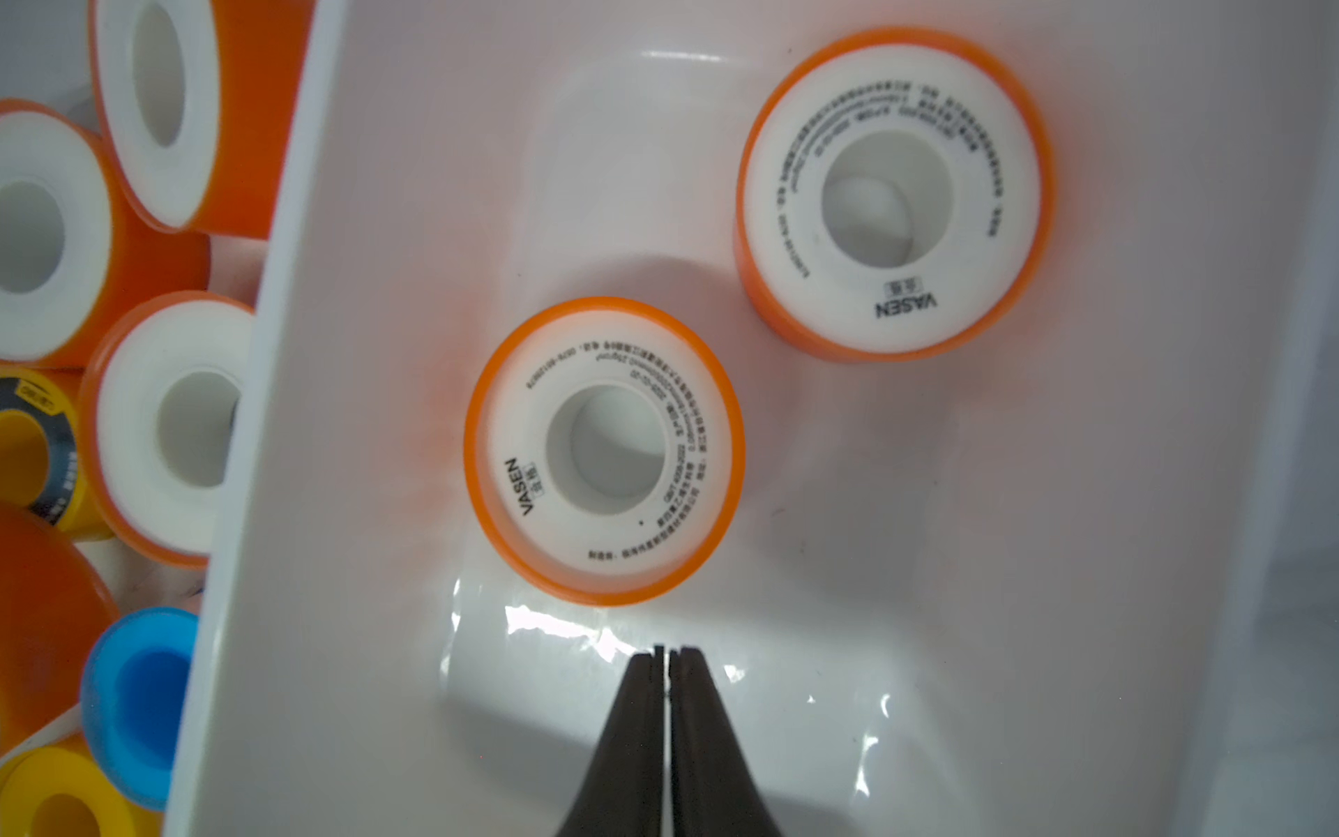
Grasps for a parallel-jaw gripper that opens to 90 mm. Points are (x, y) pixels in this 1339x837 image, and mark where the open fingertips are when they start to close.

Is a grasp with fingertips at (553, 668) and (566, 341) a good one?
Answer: No

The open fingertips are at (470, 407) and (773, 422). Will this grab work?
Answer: No

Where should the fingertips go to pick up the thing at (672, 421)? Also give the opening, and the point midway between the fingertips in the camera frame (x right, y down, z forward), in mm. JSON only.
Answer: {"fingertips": [[567, 288], [667, 601]], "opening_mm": 88, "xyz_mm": [-13, 9, 134]}

